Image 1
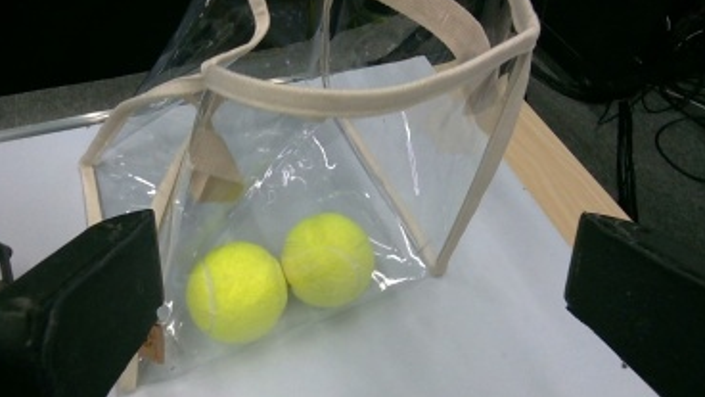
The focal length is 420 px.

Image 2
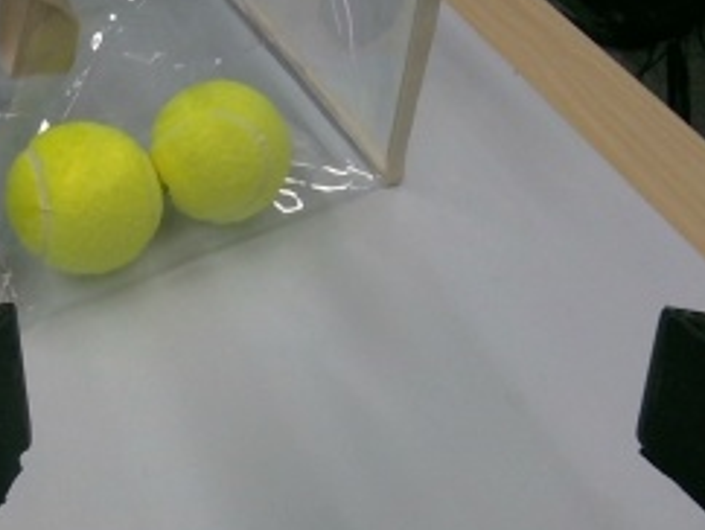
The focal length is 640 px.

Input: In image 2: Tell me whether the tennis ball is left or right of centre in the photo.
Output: left
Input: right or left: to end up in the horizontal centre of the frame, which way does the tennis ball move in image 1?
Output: right
